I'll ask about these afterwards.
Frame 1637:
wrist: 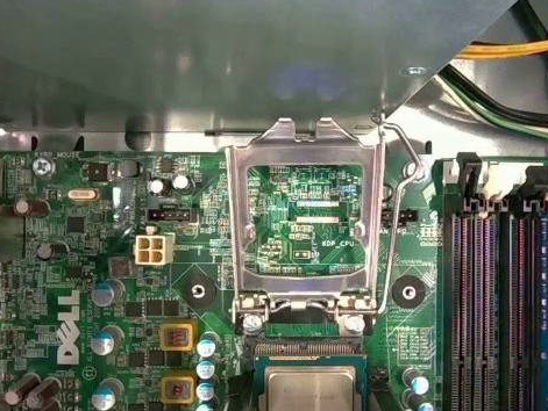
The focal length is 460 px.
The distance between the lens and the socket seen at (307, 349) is 156 mm.
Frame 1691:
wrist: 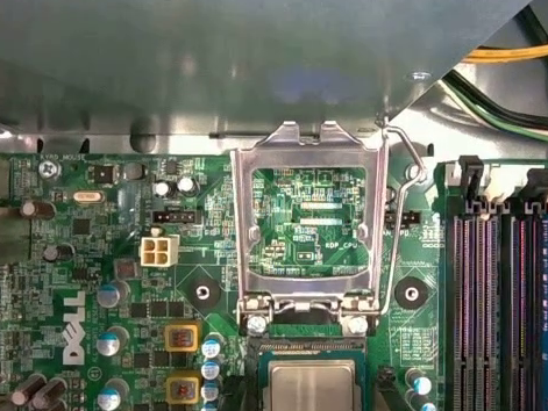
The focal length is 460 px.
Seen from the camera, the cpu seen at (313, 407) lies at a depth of 155 mm.
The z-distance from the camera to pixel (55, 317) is 166 mm.
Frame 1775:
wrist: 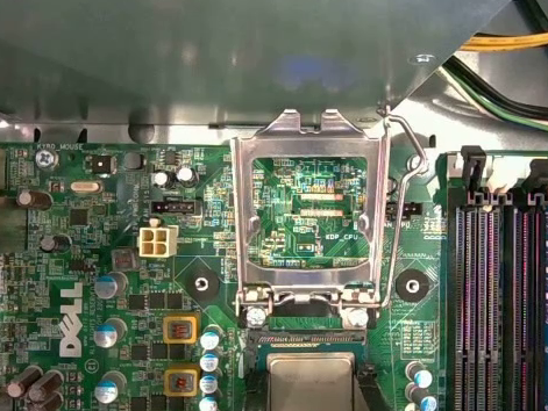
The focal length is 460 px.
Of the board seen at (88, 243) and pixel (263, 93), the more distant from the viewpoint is the board seen at (88, 243).
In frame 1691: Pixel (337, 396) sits 155 mm from the camera.
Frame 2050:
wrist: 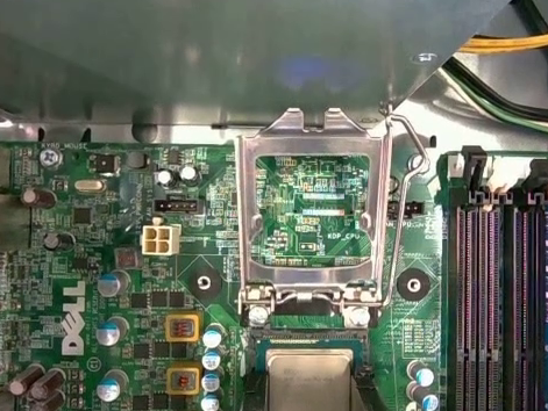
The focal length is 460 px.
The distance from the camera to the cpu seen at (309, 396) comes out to 156 mm.
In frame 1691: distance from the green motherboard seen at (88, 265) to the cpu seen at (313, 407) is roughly 94 mm
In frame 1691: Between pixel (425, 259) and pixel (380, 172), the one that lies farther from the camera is pixel (425, 259).
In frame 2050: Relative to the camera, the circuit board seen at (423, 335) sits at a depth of 165 mm.
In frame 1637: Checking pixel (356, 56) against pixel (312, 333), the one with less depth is pixel (356, 56).
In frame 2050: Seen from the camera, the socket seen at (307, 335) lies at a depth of 161 mm.
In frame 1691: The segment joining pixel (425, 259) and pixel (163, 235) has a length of 95 mm.
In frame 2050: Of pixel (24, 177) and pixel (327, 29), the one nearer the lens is pixel (327, 29).
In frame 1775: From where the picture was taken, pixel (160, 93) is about 129 mm away.
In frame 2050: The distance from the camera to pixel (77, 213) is 166 mm.
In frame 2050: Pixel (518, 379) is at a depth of 158 mm.
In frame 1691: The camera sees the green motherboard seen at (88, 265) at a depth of 166 mm.
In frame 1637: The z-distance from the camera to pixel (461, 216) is 160 mm.
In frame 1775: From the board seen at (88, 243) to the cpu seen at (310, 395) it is 94 mm.
